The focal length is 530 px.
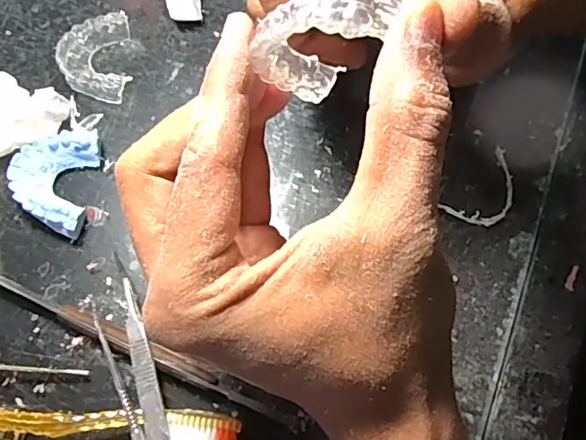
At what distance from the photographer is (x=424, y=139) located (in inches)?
5.28

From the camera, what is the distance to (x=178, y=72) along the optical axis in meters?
0.31

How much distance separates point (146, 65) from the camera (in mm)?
315

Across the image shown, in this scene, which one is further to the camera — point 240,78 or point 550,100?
point 550,100

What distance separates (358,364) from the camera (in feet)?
0.48

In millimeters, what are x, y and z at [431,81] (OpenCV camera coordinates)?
(35, -35, 135)

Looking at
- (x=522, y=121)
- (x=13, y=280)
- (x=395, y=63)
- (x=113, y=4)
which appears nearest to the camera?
(x=395, y=63)

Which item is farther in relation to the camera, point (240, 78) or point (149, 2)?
point (149, 2)

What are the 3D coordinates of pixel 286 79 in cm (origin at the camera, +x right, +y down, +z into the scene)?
(-0.2, -4.7, 17.7)

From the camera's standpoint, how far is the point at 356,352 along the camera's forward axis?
14.6 cm

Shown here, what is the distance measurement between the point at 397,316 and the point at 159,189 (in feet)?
0.27

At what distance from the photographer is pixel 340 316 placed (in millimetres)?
145

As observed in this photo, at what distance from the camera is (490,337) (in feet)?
0.87

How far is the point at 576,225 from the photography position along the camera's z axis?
28.4 centimetres

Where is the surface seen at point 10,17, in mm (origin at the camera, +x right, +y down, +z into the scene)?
(-178, -127, 327)

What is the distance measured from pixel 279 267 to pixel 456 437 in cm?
7.8

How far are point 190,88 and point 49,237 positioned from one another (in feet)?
0.38

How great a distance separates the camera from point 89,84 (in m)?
0.30

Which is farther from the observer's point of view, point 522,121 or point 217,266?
point 522,121

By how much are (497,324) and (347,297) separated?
0.15 m

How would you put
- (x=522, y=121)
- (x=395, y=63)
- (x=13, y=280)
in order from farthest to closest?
(x=522, y=121)
(x=13, y=280)
(x=395, y=63)

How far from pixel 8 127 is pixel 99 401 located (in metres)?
0.16

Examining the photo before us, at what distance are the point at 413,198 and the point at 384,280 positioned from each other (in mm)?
23
